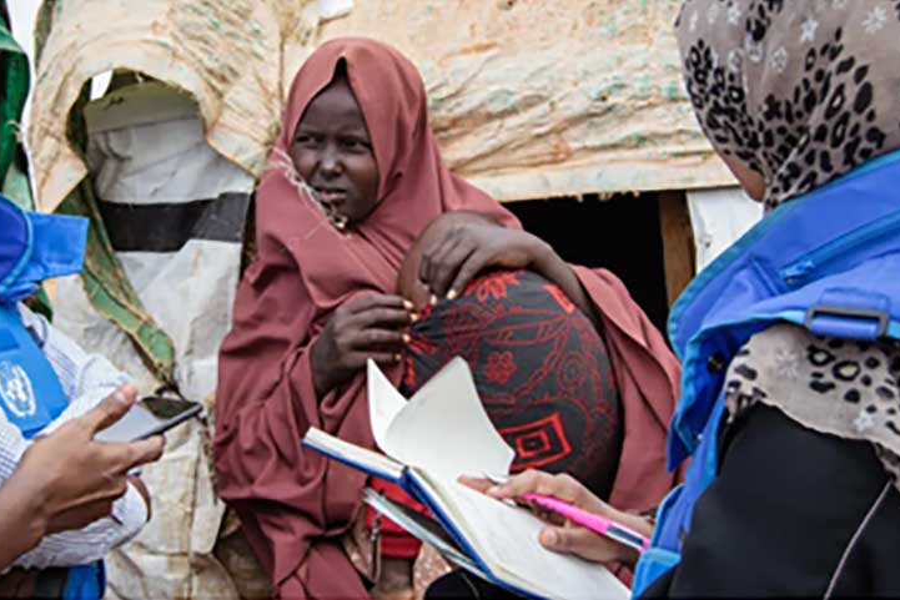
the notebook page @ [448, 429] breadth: 0.1 m.
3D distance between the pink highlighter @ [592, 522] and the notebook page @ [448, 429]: 0.2 m.
